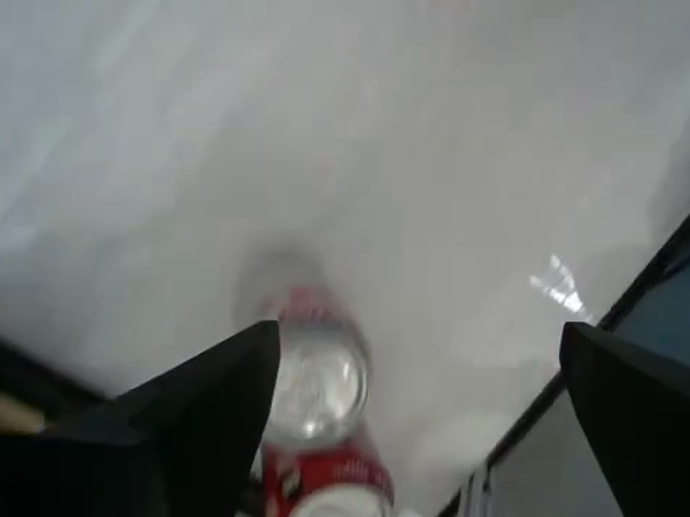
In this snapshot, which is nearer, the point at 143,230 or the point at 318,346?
the point at 318,346

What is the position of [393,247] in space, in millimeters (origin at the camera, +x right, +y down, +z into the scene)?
(33, -7, 319)

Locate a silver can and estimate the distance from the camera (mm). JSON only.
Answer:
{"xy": [308, 365], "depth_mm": 193}

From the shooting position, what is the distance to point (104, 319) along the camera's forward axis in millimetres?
290

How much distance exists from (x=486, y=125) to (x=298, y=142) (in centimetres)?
12.8

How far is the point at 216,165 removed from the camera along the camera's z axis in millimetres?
281

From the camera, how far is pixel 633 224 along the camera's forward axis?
35.7 centimetres

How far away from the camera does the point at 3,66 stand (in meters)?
0.247

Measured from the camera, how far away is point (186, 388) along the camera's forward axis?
72 millimetres

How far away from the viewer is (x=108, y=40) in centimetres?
25.4

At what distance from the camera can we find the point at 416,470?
37.3cm

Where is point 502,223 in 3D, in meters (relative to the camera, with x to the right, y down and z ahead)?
(0.114, -0.025, 0.333)

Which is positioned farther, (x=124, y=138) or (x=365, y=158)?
(x=365, y=158)

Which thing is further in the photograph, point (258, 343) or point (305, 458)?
point (305, 458)

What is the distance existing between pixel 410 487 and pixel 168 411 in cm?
36.1

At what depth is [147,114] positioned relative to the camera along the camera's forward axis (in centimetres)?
26.7

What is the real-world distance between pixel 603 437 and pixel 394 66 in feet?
0.837

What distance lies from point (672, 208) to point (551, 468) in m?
0.244
